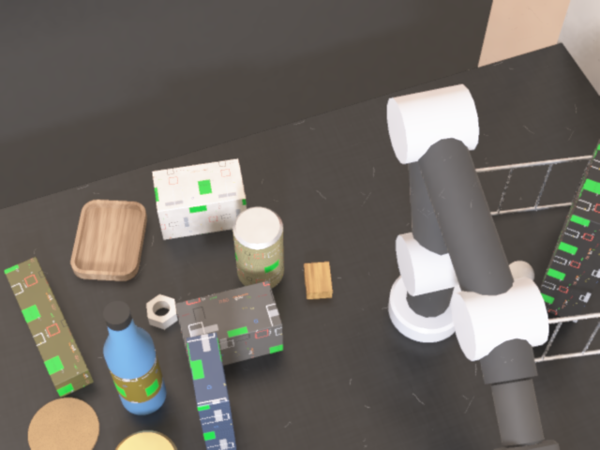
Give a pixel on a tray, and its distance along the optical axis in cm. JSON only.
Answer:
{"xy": [109, 240], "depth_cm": 142.6}

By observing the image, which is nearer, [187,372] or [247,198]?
[187,372]

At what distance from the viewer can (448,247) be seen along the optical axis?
1126 millimetres

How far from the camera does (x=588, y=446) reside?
1263 millimetres

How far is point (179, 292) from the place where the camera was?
138.3 centimetres

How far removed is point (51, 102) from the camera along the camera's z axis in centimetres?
166.8

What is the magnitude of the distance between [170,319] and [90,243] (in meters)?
0.181

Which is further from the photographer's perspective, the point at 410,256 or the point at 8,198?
the point at 8,198

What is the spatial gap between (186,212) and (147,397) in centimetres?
27.5

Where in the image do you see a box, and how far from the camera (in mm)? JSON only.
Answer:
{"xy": [49, 327], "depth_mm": 1309}

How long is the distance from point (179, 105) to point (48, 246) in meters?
0.469

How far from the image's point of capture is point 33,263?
4.467ft

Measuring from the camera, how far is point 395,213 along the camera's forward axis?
1456mm

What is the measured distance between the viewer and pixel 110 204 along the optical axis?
1.449m

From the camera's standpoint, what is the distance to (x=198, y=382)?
1.110 m

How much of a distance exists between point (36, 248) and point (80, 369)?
232 mm

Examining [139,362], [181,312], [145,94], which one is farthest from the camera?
[145,94]

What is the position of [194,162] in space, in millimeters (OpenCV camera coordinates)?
(-161, -95, 1505)

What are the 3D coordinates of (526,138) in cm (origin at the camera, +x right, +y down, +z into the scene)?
(35.3, -13.5, 153.2)
